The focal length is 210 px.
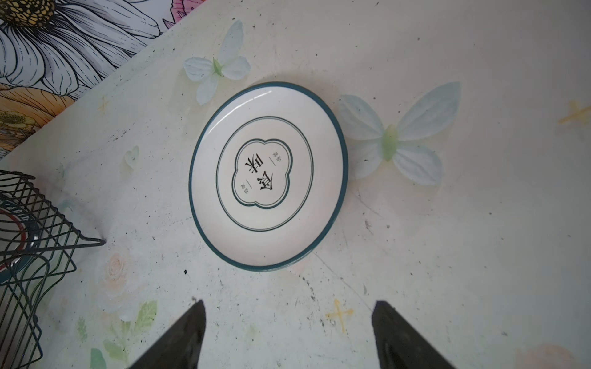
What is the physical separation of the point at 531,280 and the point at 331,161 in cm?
16.6

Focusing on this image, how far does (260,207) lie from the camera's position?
22.4 centimetres

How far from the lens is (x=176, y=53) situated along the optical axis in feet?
1.03

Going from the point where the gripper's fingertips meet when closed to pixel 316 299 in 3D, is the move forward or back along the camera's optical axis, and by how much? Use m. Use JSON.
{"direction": "forward", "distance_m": 0.105}

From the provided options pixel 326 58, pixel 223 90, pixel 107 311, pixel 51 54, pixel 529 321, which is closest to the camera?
pixel 529 321

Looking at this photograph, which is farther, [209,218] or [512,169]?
[209,218]

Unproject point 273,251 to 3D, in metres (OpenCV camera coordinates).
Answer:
(-0.015, 0.052, 0.203)

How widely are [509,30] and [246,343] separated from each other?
0.36 metres

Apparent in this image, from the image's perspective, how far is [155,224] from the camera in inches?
11.34

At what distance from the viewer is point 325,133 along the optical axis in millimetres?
200

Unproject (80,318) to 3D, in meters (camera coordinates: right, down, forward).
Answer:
(-0.329, 0.180, 0.325)

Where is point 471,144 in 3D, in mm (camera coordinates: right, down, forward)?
(149, -39, 169)

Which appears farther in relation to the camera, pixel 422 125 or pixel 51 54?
pixel 51 54

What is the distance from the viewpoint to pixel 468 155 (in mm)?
169

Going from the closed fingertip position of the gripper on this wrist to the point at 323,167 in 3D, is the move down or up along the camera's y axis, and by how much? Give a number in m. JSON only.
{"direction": "up", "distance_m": 0.076}

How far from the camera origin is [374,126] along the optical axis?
0.20 metres

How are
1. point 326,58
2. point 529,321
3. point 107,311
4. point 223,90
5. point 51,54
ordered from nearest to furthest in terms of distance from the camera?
point 529,321
point 326,58
point 223,90
point 107,311
point 51,54

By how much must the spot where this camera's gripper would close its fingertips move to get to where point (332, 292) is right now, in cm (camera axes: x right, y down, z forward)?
(4.1, 3.5, 10.0)

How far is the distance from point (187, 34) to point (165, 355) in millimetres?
386

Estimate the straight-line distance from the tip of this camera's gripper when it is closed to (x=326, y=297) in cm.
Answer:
11.5

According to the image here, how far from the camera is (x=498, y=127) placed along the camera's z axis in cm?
16.4

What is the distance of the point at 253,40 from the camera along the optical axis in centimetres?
26.4

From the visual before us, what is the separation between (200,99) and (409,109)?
0.842ft

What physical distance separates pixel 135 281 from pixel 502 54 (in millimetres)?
463

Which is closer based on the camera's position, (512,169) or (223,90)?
(512,169)

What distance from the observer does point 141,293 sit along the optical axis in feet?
0.93

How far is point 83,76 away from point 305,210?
476 millimetres
